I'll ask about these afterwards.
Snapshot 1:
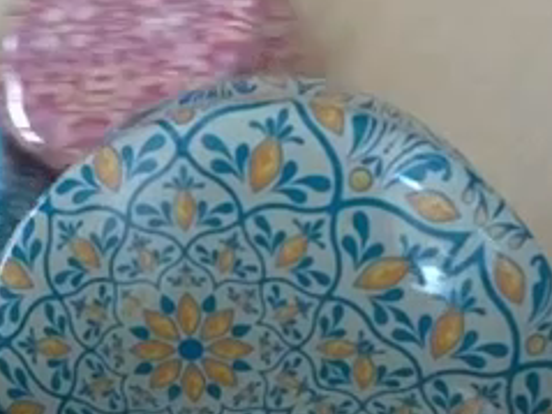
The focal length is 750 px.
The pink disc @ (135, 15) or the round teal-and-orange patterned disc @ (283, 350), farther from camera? pink disc
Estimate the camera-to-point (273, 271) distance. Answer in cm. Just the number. 7.4
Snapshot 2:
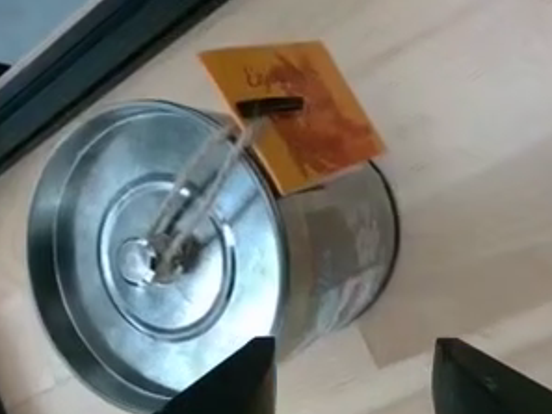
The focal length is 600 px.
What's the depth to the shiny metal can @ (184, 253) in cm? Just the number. 15.2
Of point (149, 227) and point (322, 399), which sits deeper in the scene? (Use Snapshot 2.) point (322, 399)
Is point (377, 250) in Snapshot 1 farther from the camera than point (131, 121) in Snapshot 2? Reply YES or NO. NO
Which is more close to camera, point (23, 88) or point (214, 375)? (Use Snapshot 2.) point (214, 375)
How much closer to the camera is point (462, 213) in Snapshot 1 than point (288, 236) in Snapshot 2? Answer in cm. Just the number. 6.8
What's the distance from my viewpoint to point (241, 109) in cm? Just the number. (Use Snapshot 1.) 7.3
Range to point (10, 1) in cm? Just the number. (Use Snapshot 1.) 21.6
